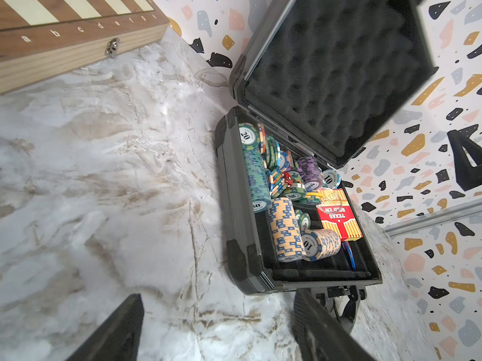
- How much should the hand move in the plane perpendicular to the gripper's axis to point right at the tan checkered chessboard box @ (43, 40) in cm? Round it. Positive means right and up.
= -14, +11
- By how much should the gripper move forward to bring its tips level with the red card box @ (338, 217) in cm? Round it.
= 23
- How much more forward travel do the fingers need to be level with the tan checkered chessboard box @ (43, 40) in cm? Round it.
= 13
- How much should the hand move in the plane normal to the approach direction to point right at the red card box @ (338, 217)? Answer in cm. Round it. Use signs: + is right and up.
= +21, -12
